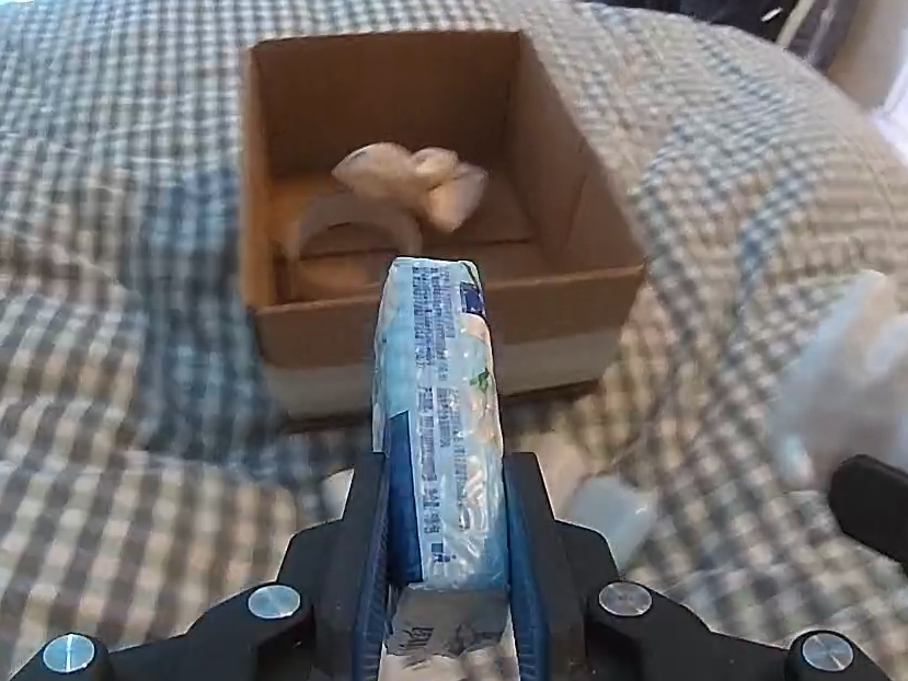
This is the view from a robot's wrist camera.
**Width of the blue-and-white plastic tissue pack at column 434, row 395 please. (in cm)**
2.0 cm

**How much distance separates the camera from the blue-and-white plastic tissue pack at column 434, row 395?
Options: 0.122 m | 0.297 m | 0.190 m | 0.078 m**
0.122 m

